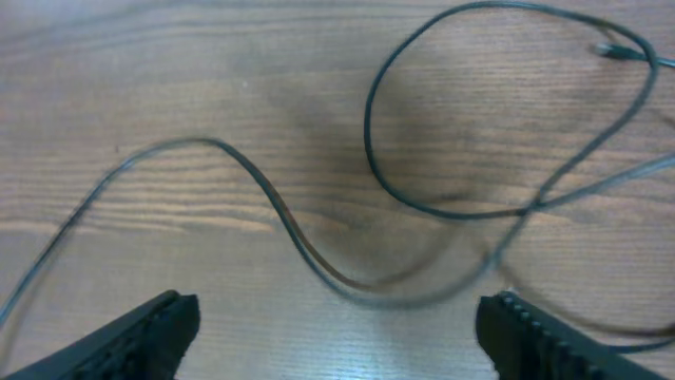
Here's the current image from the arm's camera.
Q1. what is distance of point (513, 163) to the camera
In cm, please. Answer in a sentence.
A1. Point (513, 163) has a depth from the camera of 26 cm.

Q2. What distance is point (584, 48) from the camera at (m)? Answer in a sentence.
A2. The estimated depth of point (584, 48) from the camera is 0.28 m.

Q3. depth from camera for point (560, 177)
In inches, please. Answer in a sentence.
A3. Seen from the camera, point (560, 177) lies at a depth of 10 in.

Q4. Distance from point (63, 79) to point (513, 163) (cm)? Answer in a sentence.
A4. Going straight from point (513, 163) to point (63, 79) covers 44 cm.

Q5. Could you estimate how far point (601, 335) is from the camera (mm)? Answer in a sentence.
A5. From the lens, point (601, 335) is about 220 mm away.

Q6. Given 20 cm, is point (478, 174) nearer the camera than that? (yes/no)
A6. no

